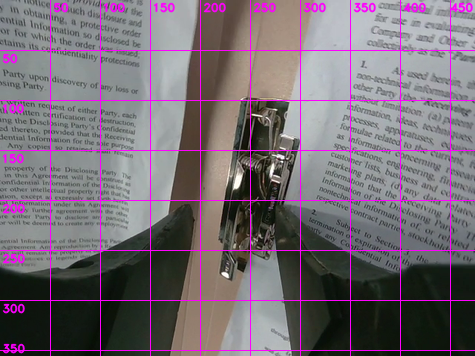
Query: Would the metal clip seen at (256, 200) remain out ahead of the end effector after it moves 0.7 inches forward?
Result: no
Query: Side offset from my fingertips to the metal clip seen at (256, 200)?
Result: right 0.5 inches
